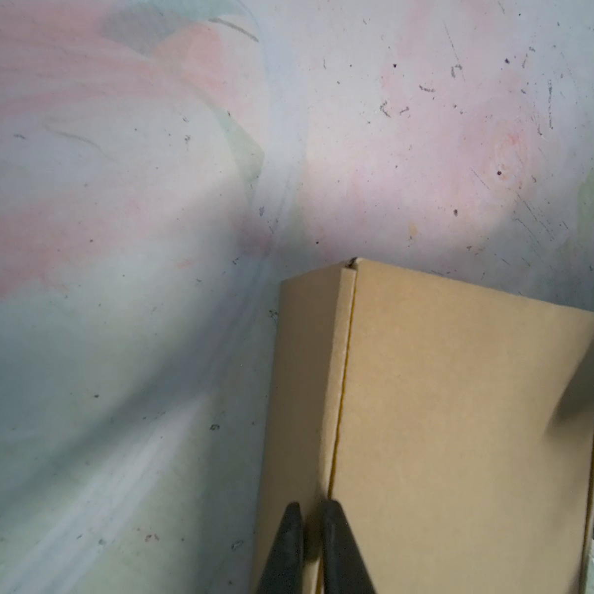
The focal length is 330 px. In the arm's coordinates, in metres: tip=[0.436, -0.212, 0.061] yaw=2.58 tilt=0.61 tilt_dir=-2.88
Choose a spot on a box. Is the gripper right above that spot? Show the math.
Box: at (440, 386)
Where the gripper would land: (271, 473)
Error right in the image ≈ 0.050 m
Error up in the image ≈ 0.030 m
Image right, in the arm's axes = (cos(yaw), sin(yaw)) = (cos(2.58), sin(2.58)) = (-0.846, 0.533)
Image up, in the arm's axes = (-sin(yaw), cos(yaw)) = (-0.533, -0.846)
Move = error right × image right + error up × image up = 0.050 × (-0.846, 0.533) + 0.030 × (-0.533, -0.846) = (-0.058, 0.001) m
Goal = tip + move = (0.436, -0.212) + (-0.058, 0.001) = (0.378, -0.211) m
Length of the move = √((-0.058)² + 0.001²) = 0.058 m
Lined up (within 0.02 m)? 0.058 ≥ 0.02, so no
